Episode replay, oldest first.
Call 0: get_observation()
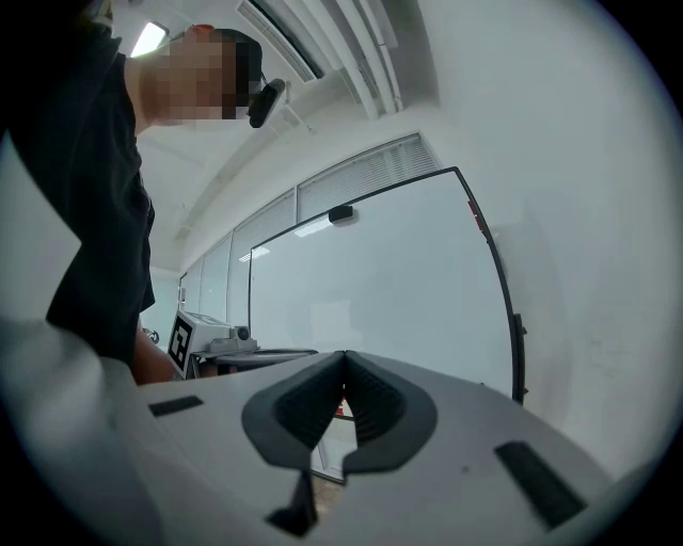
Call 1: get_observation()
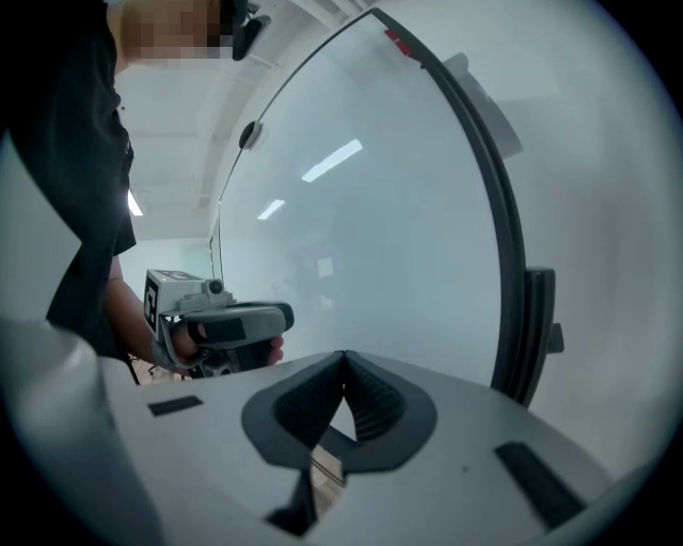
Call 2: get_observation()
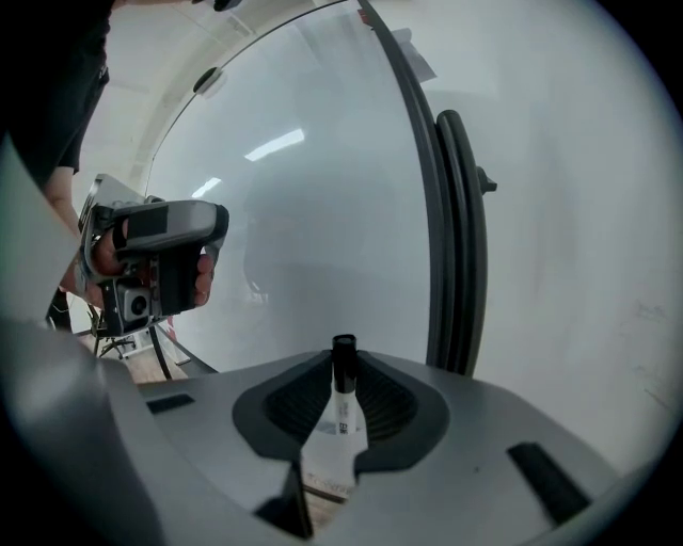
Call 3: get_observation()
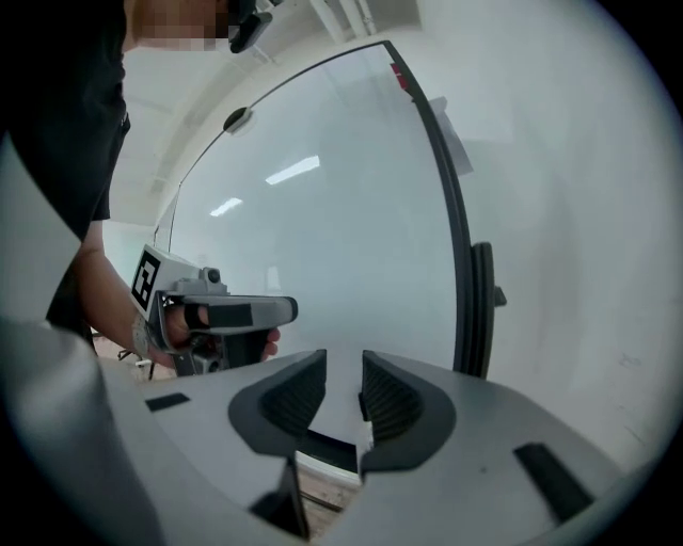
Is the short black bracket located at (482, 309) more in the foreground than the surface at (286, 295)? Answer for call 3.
yes
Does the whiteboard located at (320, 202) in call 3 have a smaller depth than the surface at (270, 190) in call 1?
yes
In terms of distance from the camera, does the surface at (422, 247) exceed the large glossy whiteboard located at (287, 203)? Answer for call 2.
no
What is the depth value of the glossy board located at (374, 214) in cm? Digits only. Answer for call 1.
17.4
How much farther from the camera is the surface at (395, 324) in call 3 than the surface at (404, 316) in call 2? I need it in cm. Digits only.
6.0
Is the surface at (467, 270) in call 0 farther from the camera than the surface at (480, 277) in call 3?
yes
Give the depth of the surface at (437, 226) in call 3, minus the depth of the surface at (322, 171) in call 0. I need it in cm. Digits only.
-113.7
